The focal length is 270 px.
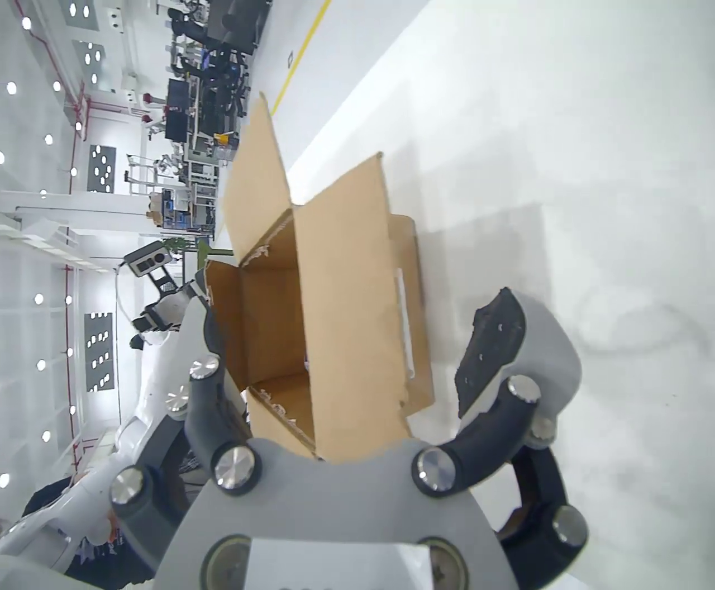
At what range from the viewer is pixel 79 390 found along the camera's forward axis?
17.220ft

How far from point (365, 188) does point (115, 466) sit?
2.507ft

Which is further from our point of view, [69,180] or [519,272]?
[69,180]

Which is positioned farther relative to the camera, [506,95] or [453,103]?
[453,103]

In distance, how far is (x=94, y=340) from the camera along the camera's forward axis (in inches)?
214.77

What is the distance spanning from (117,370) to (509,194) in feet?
24.750

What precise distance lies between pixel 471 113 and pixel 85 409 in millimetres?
8036

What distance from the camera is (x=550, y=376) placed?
6.9 centimetres

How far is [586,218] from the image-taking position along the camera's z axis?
0.186 m

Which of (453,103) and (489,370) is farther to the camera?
(453,103)

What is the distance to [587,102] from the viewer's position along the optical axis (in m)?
0.176

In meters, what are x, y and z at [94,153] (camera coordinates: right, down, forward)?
(-5.223, -2.748, 5.160)

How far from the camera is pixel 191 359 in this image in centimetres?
8.6

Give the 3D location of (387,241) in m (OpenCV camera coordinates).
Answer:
(0.022, -0.025, 0.148)

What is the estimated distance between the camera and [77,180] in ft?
16.631

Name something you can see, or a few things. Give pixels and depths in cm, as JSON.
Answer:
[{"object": "box", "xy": [335, 290], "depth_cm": 20.3}]

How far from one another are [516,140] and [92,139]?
25.835 feet

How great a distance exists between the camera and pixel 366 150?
1.357ft
